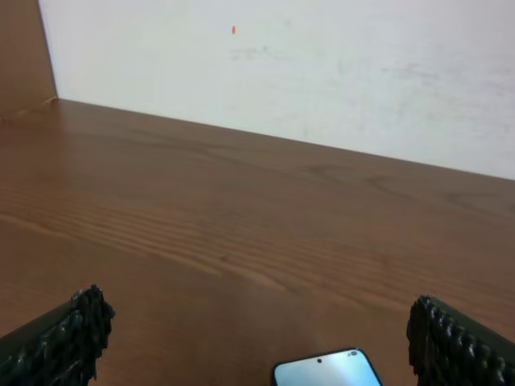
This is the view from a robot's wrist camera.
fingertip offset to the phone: 5.9 centimetres right, 15.0 centimetres down, 9.7 centimetres forward.
